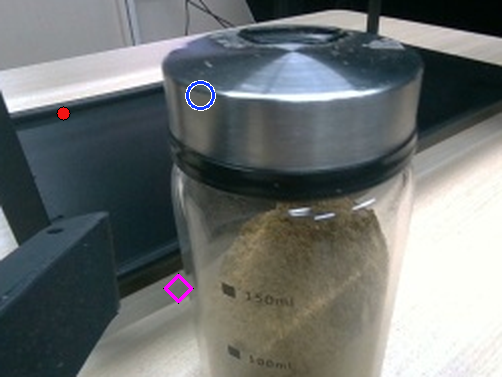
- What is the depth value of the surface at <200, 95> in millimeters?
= 81
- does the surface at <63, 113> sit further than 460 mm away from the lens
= nope
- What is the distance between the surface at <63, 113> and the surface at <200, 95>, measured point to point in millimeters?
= 250
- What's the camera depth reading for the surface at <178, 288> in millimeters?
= 179
